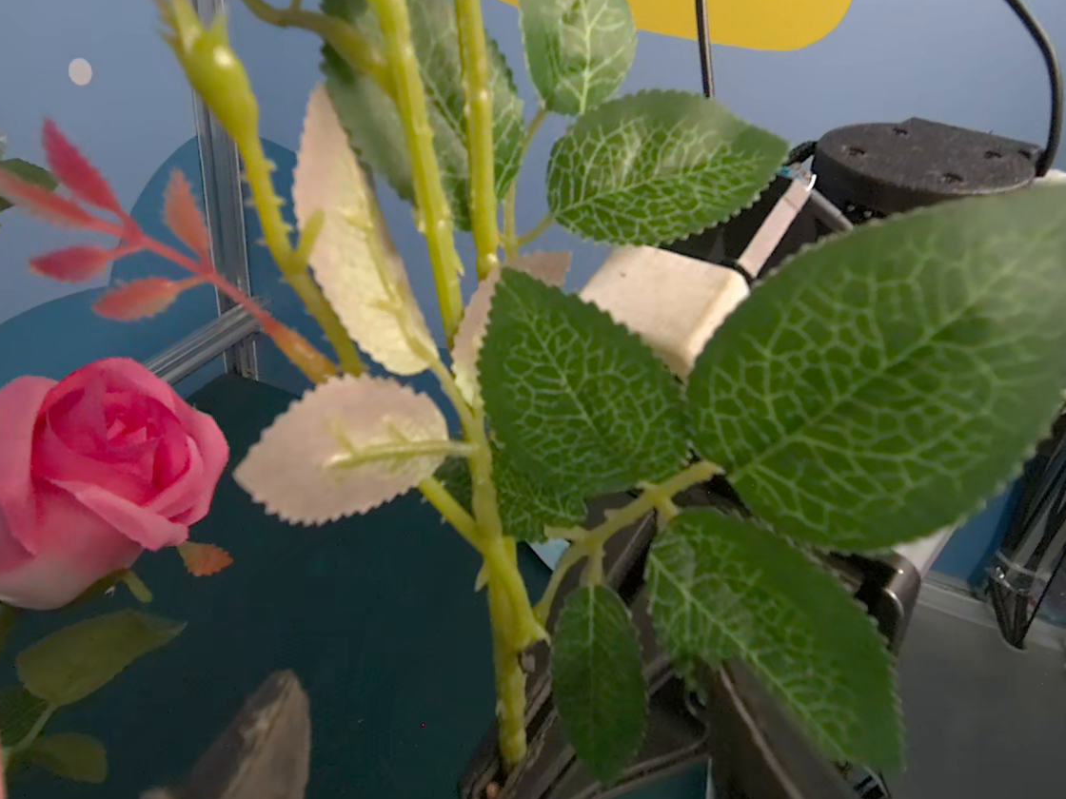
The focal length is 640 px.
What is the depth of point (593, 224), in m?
0.12
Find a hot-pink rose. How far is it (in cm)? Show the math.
Pixel: (102, 460)
Edge pixels: (32, 376), (131, 563)
Apparent size = √((131 - 32)² + (563 - 376)²) = 212 px
True size ≈ 4.8 cm
Distance from the camera = focal length × true size / apparent size = 640 × 4.8 / 212 = 14.5 cm
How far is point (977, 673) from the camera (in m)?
0.63
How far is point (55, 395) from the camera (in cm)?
15.1
